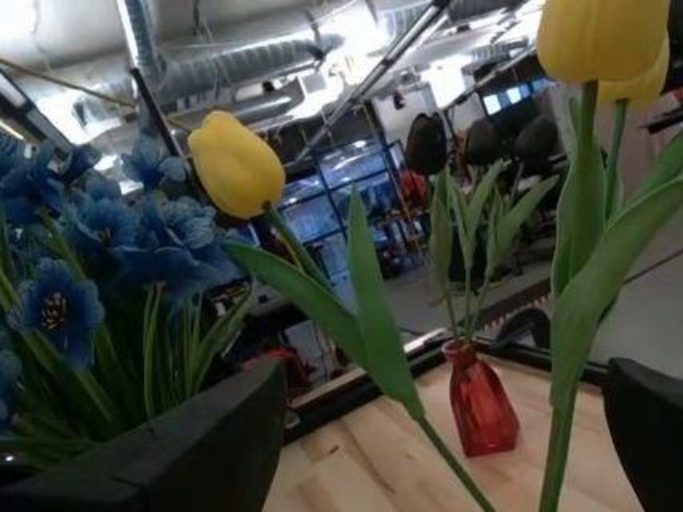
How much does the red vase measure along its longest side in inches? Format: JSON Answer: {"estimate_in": 4.1}
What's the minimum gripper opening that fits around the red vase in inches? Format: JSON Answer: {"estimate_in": 2.0}
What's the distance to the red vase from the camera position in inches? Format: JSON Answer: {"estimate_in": 19.7}
